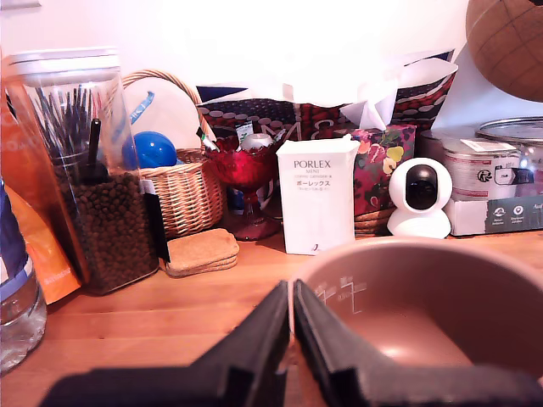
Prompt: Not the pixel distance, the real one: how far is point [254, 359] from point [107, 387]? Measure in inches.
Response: 1.3 inches

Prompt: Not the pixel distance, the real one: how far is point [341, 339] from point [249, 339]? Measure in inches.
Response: 0.8 inches

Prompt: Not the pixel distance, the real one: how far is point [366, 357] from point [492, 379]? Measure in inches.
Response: 1.2 inches

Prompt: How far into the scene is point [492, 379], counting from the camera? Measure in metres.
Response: 0.054 metres

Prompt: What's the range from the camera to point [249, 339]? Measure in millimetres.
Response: 90 millimetres

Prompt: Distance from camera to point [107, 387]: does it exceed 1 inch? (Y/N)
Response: Y

